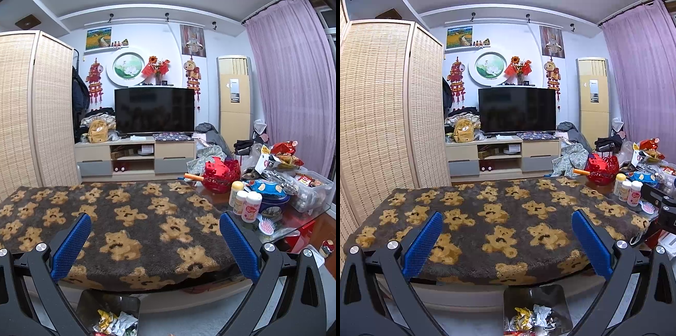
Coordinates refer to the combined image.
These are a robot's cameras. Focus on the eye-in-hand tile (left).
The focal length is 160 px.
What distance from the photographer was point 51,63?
0.736m

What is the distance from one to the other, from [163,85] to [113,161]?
1.278 m

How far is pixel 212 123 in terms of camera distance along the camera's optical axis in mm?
2273

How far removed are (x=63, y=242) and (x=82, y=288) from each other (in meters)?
0.512

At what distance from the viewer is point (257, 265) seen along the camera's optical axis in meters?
0.063

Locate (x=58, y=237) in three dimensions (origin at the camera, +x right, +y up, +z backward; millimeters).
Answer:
(-65, -42, -73)

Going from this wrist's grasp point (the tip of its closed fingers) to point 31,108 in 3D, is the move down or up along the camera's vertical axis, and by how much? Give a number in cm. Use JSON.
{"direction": "up", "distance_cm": 41.9}

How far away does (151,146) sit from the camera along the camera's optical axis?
71.31 inches

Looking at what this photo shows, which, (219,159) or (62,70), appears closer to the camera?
(219,159)

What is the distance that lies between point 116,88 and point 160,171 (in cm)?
133.1

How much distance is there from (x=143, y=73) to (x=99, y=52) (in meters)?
0.788

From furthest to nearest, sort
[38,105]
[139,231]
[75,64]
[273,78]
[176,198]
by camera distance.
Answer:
[75,64], [273,78], [38,105], [176,198], [139,231]

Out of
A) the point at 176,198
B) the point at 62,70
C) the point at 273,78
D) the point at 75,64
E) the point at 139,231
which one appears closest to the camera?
the point at 139,231

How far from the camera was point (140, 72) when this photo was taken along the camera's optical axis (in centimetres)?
195.1

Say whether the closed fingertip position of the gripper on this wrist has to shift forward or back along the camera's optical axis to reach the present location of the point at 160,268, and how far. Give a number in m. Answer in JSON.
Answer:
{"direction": "forward", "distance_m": 0.201}

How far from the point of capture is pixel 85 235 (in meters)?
0.095

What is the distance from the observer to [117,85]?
6.425 feet

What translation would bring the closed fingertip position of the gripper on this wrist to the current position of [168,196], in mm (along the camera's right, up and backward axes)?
(14, -85, -556)

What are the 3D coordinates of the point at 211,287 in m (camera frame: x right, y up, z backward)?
(0.192, -0.487, -0.502)

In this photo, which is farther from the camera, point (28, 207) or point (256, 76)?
point (256, 76)

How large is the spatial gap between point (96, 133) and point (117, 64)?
1.119m

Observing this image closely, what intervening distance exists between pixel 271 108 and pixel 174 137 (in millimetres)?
1387

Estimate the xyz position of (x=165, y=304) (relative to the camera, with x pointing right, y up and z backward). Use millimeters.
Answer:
(6, -552, -469)

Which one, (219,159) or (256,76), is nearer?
(219,159)

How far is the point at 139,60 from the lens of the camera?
188.9cm

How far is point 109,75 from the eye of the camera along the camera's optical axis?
1.878 meters

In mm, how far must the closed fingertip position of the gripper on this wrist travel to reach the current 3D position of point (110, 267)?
306
